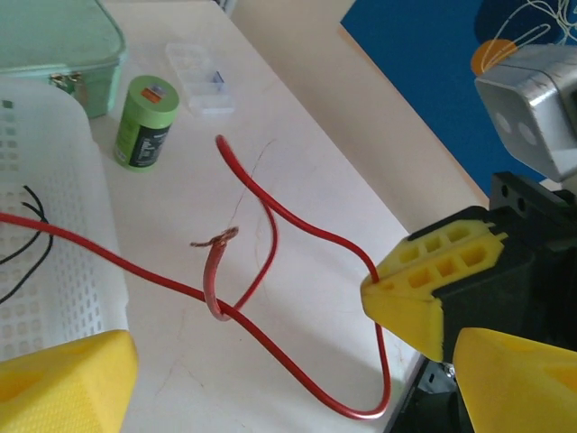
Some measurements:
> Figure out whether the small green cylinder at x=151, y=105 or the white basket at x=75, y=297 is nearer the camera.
The white basket.
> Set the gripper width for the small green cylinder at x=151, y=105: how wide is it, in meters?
0.047m.
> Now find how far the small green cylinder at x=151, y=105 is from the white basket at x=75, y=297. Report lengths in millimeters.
187mm.
